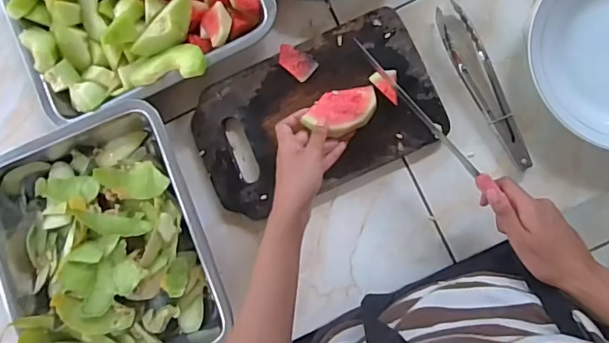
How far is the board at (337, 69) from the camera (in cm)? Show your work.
Endpoints: (203, 167), (426, 67)
True size: about 28.7 cm
Size in the image = sqrt((426 - 203)^2 + (167 - 67)^2) = 244 px
Focal length: about 480 px
Distance = focal length * true size / size in the image = 480 * 28.7 / 244 = 56.5 cm
